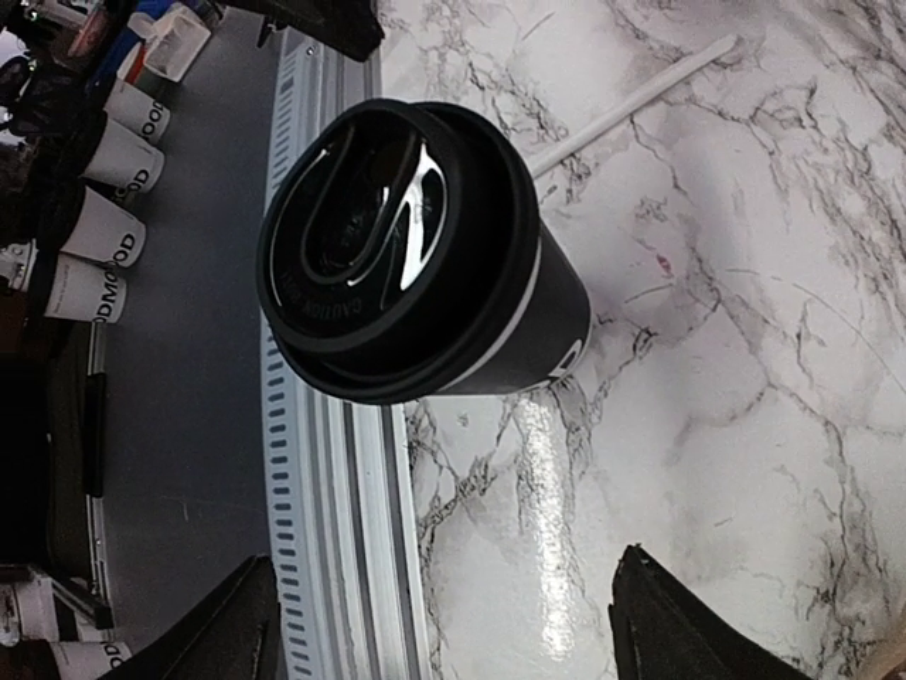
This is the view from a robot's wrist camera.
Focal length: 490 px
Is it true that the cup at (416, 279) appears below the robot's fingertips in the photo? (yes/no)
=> no
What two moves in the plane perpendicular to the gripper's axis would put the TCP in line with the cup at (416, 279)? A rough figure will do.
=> left: 1 cm and up: 5 cm
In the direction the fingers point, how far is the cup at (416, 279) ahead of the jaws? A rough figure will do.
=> approximately 4 cm
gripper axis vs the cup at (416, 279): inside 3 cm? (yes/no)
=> no
